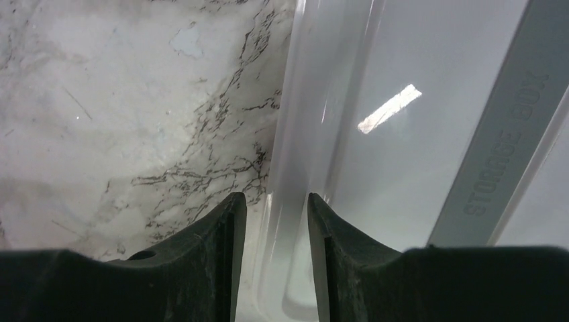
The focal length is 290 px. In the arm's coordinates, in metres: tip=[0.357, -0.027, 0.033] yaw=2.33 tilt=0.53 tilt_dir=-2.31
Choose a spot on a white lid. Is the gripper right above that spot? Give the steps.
White lid: at (376, 161)
Spot straight below the gripper: (278, 186)
Gap right in the picture ≈ 0.052 m
Gap up in the picture ≈ 0.017 m
Picture right, in the arm's axes = (cos(yaw), sin(yaw)) = (cos(2.33), sin(2.33)) = (-0.688, 0.725)
Picture up, in the arm's axes = (-sin(yaw), cos(yaw)) = (-0.725, -0.688)
Move = gap right · picture right + gap up · picture up = 0.052 · (-0.688, 0.725) + 0.017 · (-0.725, -0.688) = (-0.048, 0.026) m
New position = tip + move = (0.357, -0.027) + (-0.048, 0.026) = (0.309, -0.001) m
Distance to move = √((-0.048)² + 0.026²) = 0.055 m
Lined up (within 0.02 m)? 0.055 ≥ 0.02, so no
